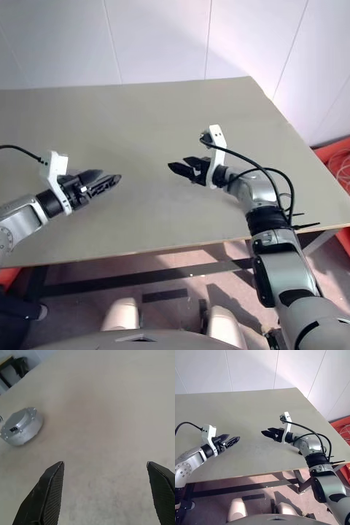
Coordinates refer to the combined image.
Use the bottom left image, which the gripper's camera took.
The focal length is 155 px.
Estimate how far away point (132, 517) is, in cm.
14.8
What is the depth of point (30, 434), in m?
0.297
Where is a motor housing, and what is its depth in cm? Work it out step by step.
Location: (21, 426)
Edge pixels: (6, 441), (37, 411)
Span in pixels = √((37 - 6)² + (441 - 411)²) = 43 px
True span ≈ 8.4 cm
Distance = focal length × true span / span in pixels = 155 × 8.4 / 43 = 30.3 cm
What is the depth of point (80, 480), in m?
0.200
